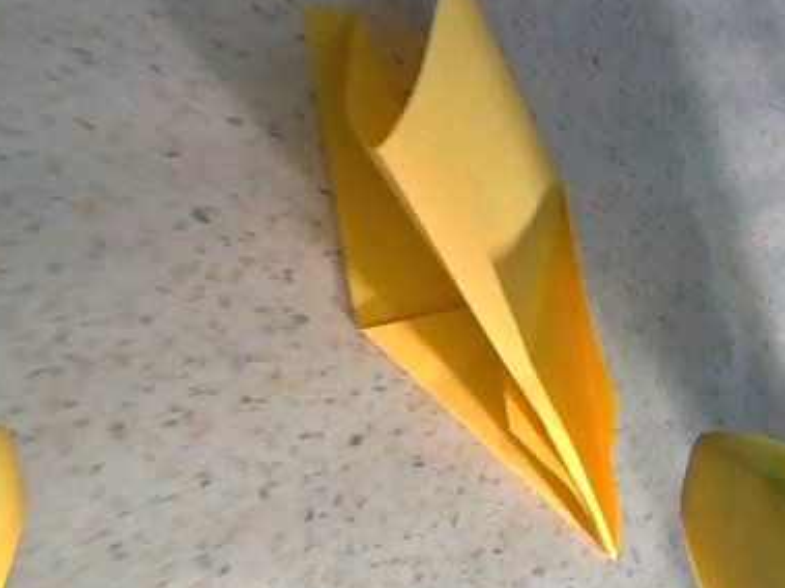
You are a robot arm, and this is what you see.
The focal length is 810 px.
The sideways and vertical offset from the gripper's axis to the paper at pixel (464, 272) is 3 cm to the right and 4 cm down.
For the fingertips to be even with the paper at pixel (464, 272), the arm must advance 10 cm.
